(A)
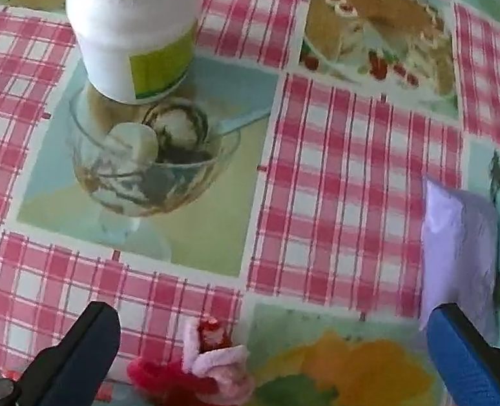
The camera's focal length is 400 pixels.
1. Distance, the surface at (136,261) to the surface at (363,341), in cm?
11.7 centimetres
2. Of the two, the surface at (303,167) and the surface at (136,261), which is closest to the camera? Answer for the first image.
The surface at (136,261)
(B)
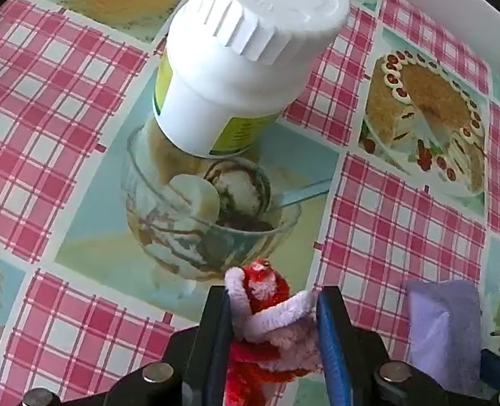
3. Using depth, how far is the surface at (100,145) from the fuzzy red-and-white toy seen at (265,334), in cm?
11.8 centimetres
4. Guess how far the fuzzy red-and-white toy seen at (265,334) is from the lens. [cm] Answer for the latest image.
11.5 centimetres
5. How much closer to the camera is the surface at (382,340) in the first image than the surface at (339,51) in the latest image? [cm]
5.9 centimetres
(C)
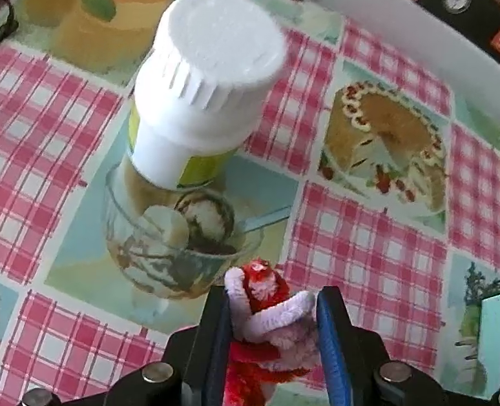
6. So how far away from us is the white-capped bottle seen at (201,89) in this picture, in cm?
13.4 centimetres
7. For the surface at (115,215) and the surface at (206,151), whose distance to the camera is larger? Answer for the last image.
The surface at (115,215)
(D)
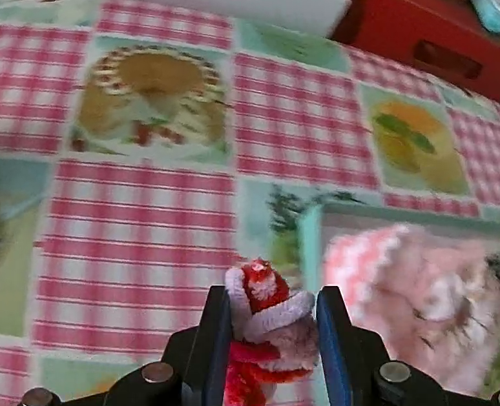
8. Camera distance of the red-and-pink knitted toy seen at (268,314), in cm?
11.3 centimetres
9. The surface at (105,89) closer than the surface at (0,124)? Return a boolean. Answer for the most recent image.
False
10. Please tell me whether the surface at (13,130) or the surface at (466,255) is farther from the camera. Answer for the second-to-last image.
The surface at (466,255)
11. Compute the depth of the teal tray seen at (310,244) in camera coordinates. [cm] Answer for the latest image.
24.7 centimetres
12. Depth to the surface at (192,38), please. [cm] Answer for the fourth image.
32.2 centimetres
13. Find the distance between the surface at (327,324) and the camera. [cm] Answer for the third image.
10.0 centimetres
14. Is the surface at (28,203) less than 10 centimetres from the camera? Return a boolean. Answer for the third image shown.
False
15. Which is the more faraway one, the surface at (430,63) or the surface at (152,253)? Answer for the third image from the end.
The surface at (430,63)
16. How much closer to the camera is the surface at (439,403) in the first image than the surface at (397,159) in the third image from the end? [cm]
5.2 centimetres
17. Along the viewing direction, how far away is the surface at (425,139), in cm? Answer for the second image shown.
24.8 centimetres
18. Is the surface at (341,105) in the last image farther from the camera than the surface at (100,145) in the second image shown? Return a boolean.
True
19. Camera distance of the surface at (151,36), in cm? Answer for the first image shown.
14.0 centimetres
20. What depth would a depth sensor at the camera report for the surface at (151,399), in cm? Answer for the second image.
7.2 centimetres
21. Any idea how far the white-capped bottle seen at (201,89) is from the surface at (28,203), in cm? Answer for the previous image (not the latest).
11.7 centimetres
